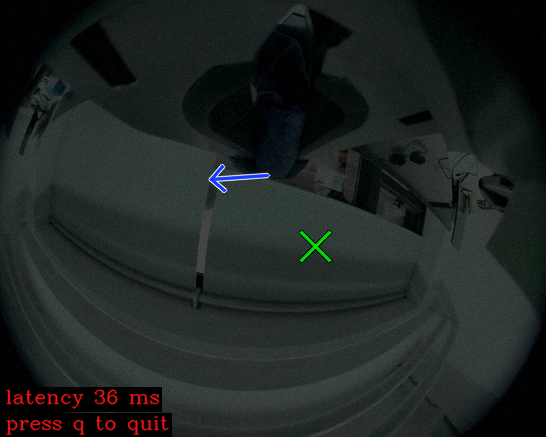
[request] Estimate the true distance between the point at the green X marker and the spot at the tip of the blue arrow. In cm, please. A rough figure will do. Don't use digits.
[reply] Fifty-five centimetres
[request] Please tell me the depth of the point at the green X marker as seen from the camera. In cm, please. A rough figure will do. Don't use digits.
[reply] Fifty-nine centimetres
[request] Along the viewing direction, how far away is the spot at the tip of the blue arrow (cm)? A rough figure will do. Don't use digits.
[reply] Forty-seven centimetres
